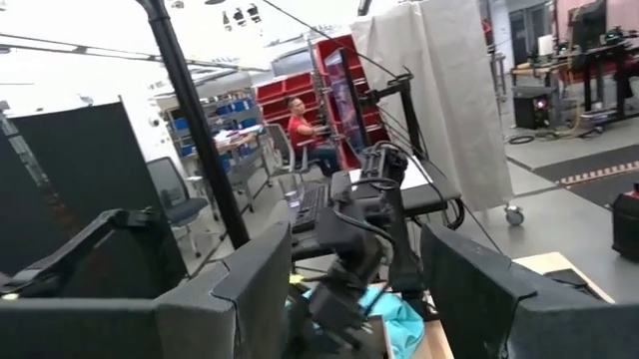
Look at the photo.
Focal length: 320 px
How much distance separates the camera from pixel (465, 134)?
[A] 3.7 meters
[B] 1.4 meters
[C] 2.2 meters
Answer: C
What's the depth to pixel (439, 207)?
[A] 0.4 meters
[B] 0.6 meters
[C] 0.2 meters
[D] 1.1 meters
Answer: D
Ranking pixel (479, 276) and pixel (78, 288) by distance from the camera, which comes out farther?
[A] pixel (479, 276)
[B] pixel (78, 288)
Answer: B
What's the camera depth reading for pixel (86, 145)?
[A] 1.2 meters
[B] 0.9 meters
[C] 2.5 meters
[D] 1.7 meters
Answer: C
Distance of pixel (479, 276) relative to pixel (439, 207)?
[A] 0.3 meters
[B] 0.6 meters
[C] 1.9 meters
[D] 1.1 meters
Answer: D
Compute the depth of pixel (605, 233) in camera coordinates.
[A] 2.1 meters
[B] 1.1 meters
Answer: A
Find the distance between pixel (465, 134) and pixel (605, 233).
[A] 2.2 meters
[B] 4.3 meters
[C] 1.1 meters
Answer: C
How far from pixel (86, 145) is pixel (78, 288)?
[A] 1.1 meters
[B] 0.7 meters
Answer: A
